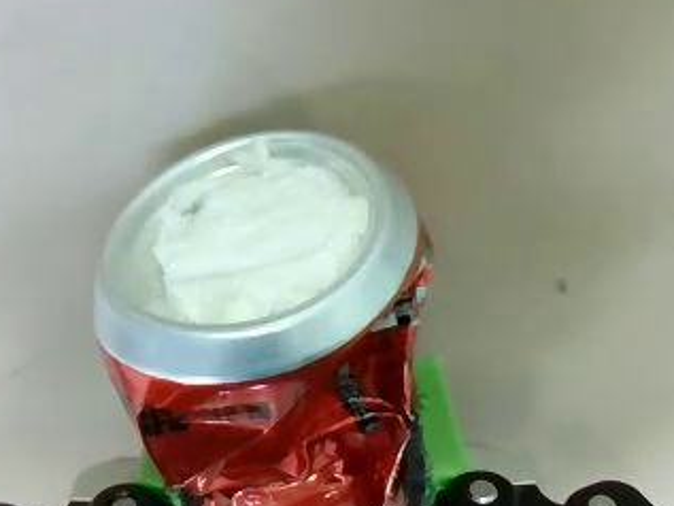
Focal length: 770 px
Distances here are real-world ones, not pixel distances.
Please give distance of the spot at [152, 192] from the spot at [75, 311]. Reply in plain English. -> roughly 47 millimetres
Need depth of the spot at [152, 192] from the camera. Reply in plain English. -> Approximately 122 millimetres.
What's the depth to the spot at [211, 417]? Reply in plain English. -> 111 millimetres from the camera.
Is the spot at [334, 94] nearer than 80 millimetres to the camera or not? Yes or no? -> No
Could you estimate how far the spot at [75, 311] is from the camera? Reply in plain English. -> About 155 millimetres from the camera.
